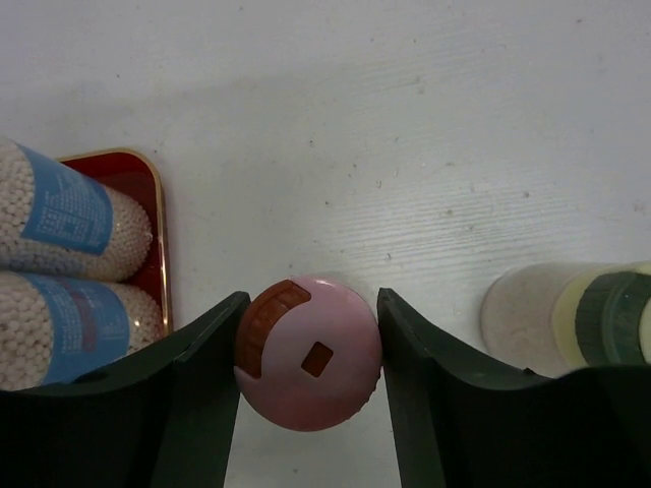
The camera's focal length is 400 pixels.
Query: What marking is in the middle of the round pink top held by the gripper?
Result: A dark reddish-brown diamond shape
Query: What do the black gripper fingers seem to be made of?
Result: Black plastic
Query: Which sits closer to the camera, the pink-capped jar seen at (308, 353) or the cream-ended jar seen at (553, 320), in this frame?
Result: The nearer one is the pink-capped jar.
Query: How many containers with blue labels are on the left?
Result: There are two containers with blue labels.
